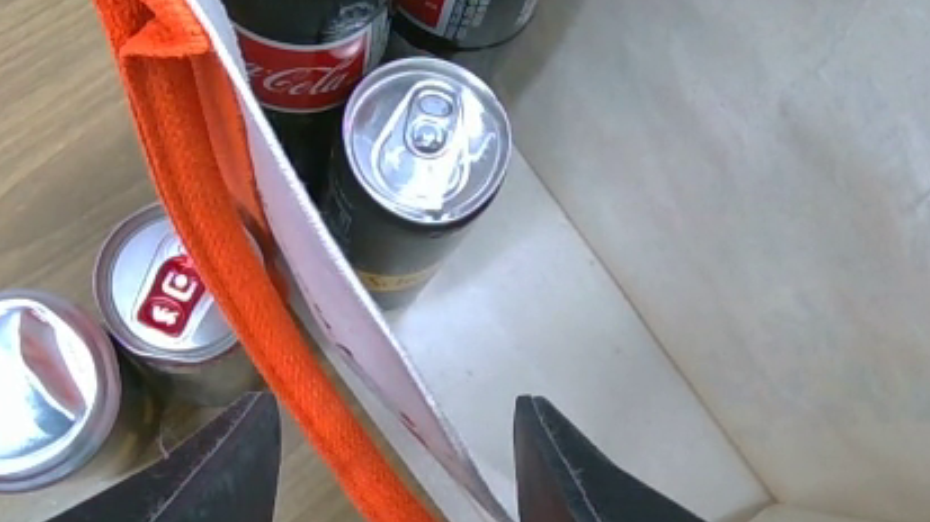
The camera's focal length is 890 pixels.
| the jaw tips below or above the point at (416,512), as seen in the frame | Above |
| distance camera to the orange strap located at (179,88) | 16.7 cm |
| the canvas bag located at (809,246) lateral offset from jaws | Right: 14.1 cm |
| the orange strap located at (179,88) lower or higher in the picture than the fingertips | Higher |
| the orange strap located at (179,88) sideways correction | Left: 4.1 cm |
